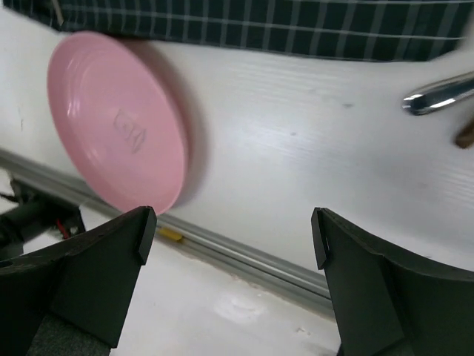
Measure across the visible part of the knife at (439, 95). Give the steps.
True span ~ 1.6 cm
Endpoints: (435, 82), (444, 107)
Span in pixels = sqrt((444 - 435)**2 + (107 - 82)**2) = 27 px
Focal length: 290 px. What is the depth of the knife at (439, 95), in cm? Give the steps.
Distance from the camera = focal length * true span / span in pixels = 290 * 1.6 / 27 = 17.2 cm
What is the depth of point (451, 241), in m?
0.210
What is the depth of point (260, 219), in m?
0.291
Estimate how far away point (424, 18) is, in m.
0.153
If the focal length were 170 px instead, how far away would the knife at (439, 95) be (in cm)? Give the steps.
Distance from the camera = focal length * true span / span in pixels = 170 * 1.6 / 27 = 10.1 cm
